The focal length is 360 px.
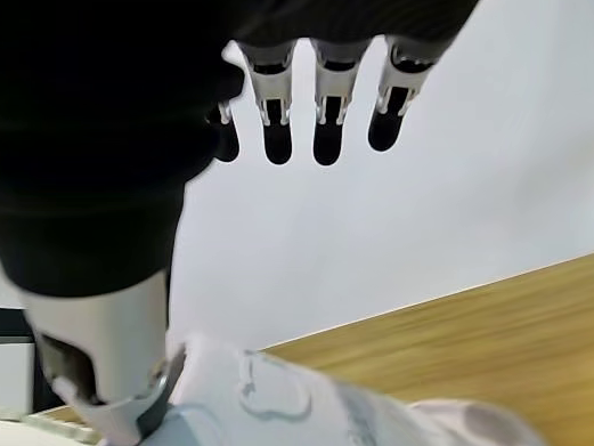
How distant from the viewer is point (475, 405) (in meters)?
0.177

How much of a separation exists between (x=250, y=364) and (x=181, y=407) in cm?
2.9

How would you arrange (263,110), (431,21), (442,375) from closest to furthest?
(431,21)
(263,110)
(442,375)

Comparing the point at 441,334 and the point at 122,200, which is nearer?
the point at 122,200

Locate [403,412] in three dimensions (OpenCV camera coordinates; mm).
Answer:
(49, 89, 173)

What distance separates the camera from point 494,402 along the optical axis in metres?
0.182

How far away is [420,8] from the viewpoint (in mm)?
72

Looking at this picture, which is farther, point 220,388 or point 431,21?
point 220,388

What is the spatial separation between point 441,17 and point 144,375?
0.095m

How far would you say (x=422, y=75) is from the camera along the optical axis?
0.121 meters

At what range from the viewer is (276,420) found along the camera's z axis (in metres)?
0.109

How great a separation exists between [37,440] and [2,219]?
0.465 feet

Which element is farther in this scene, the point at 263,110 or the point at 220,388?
the point at 263,110

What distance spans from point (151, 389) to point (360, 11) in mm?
87

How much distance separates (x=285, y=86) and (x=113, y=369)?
0.371 feet

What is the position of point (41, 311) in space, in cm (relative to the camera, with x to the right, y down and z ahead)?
(-4.2, 1.5, 5.4)

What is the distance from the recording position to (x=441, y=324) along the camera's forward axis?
0.202m

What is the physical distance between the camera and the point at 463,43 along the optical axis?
31.7cm

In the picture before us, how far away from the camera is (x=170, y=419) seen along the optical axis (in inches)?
3.54

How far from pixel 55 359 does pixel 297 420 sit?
0.256ft

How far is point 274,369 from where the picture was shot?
12.4 cm

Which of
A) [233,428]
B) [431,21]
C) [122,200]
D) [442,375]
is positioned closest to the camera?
[122,200]

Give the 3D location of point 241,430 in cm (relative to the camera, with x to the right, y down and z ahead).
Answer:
(-1.6, 5.9, 10.1)
